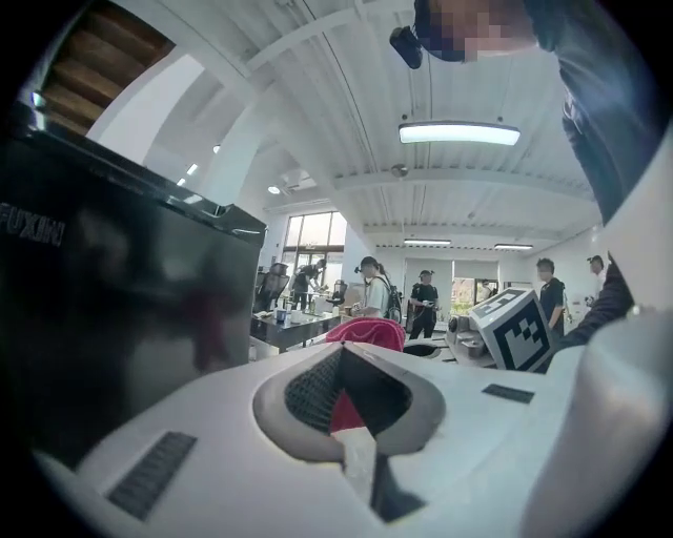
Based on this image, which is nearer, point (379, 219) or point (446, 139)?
point (446, 139)

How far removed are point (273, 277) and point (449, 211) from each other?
3.423 meters

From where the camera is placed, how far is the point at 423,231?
3506 millimetres

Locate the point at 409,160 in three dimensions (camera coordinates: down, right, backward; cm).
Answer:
(-139.8, 92.2, -179.7)

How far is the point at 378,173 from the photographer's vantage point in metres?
2.103

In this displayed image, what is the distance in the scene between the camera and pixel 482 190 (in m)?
1.930

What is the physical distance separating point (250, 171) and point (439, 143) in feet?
22.770

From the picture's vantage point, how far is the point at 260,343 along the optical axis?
1.148 m

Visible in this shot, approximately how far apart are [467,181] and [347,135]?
165.8 centimetres

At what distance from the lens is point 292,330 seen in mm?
1110

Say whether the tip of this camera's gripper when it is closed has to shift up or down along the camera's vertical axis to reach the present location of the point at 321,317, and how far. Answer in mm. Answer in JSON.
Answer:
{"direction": "down", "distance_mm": 498}

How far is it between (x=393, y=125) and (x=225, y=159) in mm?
1652

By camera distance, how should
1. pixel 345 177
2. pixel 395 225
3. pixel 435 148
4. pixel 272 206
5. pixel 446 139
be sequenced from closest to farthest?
pixel 446 139 < pixel 435 148 < pixel 345 177 < pixel 395 225 < pixel 272 206

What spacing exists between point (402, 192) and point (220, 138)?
251.68 inches

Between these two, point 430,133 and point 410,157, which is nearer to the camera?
point 430,133

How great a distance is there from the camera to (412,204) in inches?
110.36

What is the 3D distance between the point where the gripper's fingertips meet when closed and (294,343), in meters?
1.205

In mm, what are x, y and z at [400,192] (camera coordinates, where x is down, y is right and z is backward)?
(-1262, 1043, -2541)

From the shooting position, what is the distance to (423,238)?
367.2cm

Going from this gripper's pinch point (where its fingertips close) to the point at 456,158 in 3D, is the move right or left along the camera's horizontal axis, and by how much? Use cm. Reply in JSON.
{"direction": "right", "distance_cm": 148.5}

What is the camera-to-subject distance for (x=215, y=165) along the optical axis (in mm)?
772

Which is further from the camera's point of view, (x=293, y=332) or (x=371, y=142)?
(x=371, y=142)

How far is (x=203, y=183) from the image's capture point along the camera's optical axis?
31.66 inches

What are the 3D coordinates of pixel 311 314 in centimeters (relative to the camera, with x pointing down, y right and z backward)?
(56.4, -32.1, -175.1)

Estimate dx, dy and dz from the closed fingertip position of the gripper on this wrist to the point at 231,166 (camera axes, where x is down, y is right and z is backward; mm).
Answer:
(-708, -723, -726)

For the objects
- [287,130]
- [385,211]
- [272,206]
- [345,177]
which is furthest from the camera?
[272,206]

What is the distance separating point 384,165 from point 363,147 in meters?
0.418
